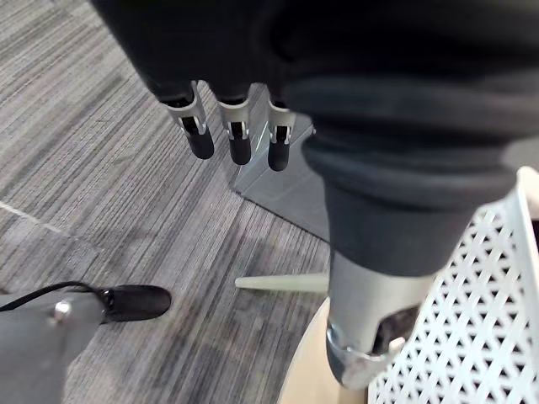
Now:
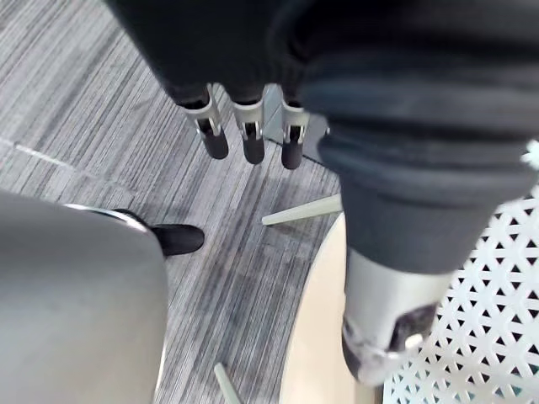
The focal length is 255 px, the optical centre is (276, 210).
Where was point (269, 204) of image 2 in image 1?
[244, 264]
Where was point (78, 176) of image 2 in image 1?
[40, 229]
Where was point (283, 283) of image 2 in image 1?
[253, 353]
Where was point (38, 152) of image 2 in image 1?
[0, 201]
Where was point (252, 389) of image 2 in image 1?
out of view
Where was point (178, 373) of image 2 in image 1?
out of view
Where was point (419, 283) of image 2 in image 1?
on the gripper
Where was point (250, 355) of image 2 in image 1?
out of view
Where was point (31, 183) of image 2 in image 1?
out of view
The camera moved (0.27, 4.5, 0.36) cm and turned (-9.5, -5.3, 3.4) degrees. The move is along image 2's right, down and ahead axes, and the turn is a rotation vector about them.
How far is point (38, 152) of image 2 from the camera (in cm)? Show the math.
Match in image 1: (0, 201)
Lens distortion: small
Corrected for the turn = (0, 201) rotated by (9.5, 5.3, -3.4) degrees = (42, 175)
Parallax in y = 175 − 152 = 23 px
Pixels from centre = 175 − 210 = -35 px
Depth = (focal length × move down − pixels from centre × move ahead) / parallax = (255 × 4.5 − (-35) × 0.36) / 23 = (1147.5 − (-12.6)) / 23 = 1160.1 / 23 = 50.4 cm
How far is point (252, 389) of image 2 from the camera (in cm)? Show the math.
Match in image 1: out of view, so can't triangulate
Estimated depth ≈ 54.3 cm
